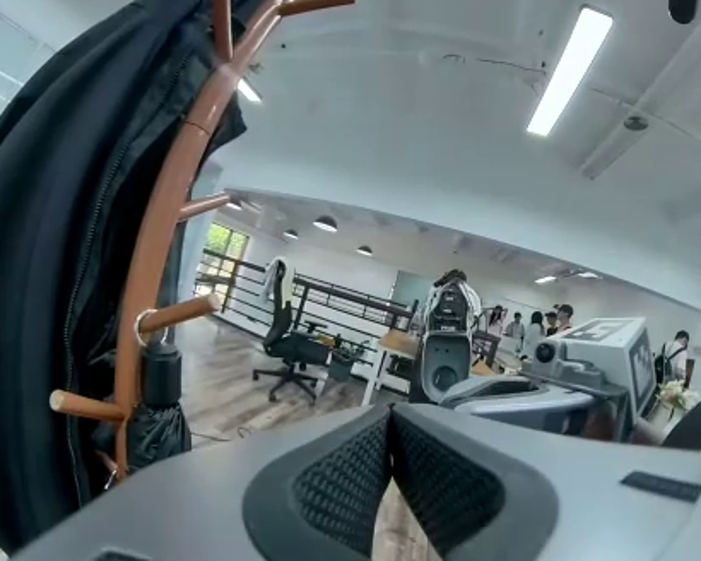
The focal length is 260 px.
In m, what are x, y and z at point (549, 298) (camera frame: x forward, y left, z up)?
(3.569, -3.312, -0.312)

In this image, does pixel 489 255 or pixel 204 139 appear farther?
pixel 489 255

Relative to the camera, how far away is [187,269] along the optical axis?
3929 millimetres

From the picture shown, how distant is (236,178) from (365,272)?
8.877ft

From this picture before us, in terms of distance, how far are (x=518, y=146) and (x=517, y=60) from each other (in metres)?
1.27

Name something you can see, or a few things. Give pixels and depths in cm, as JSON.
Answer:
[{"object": "umbrella", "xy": [159, 392], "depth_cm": 21.2}, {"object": "rack", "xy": [154, 271], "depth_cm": 22.9}]

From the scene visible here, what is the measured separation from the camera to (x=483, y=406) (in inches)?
5.03

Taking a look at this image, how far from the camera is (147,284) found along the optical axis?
22.6cm

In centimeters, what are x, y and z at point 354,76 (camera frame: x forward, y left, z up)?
(270.3, 1.2, 251.6)

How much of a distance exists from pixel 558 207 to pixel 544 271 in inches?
56.62

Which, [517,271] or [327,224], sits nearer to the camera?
[517,271]

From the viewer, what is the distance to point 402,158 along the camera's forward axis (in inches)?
126.90

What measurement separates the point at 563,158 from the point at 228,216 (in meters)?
5.67

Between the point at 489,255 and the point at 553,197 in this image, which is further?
the point at 489,255

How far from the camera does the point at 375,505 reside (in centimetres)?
8.6

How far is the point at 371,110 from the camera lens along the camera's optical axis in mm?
3207

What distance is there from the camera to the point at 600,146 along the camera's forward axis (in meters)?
1.91

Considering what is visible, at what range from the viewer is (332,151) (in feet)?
11.66
